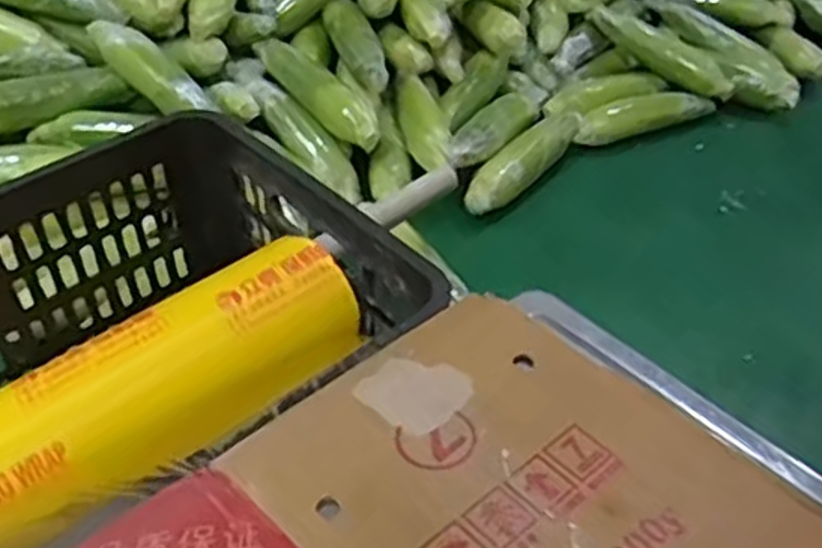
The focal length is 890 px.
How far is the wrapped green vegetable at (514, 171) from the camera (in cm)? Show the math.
Opposite edges: (466, 210), (579, 115)
True span ≈ 18.1 cm
Apparent span = √((579 - 466)² + (210 - 115)²) = 148 px
Distance from the camera = focal length × true span / apparent span = 890 × 18.1 / 148 = 108.8 cm
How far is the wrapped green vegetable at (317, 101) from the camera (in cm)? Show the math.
Opposite edges: (260, 41), (377, 143)
True span ≈ 18.9 cm
Apparent span = √((377 - 260)² + (143 - 41)²) = 155 px
Distance from the camera = focal length × true span / apparent span = 890 × 18.9 / 155 = 108.5 cm
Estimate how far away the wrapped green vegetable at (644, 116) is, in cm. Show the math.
Opposite edges: (572, 142), (714, 102)
True span ≈ 19.3 cm
Apparent span = √((714 - 572)² + (142 - 102)²) = 148 px
Distance from the camera = focal length × true span / apparent span = 890 × 19.3 / 148 = 116.1 cm
